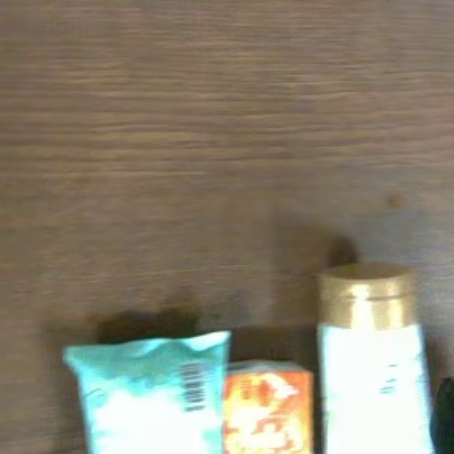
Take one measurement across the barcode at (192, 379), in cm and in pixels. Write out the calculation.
Physical span ≈ 2.3 cm
Edges: (191, 362), (194, 410)
Apparent span = √((194 - 191)² + (410 - 362)²) = 48 px
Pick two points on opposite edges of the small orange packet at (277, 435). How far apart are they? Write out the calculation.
Physical span ≈ 4.7 cm
Edges: (223, 435), (311, 435)
Apparent span = 311 - 223 = 88 px
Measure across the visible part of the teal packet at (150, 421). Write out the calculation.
Physical span ≈ 6.7 cm
Edges: (85, 421), (222, 421)
Apparent span = 222 - 85 = 137 px
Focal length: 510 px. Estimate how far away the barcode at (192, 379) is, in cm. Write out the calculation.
Depth = focal length · physical span / apparent span = 510 · 2.3 / 48 = 24.4 cm
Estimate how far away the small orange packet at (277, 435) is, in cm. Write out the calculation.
Depth = focal length · physical span / apparent span = 510 · 4.7 / 88 = 27.2 cm
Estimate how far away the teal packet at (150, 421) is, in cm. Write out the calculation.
Depth = focal length · physical span / apparent span = 510 · 6.7 / 137 = 24.9 cm
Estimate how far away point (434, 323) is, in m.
0.30
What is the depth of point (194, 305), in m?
0.28
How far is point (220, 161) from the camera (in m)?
0.28
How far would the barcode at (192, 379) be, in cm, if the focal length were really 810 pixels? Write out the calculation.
Depth = focal length · physical span / apparent span = 810 · 2.3 / 48 = 38.8 cm
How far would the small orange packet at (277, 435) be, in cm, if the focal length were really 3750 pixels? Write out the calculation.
Depth = focal length · physical span / apparent span = 3750 · 4.7 / 88 = 200.3 cm
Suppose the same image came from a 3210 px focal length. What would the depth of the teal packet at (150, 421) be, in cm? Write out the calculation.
Depth = focal length · physical span / apparent span = 3210 · 6.7 / 137 = 157.0 cm
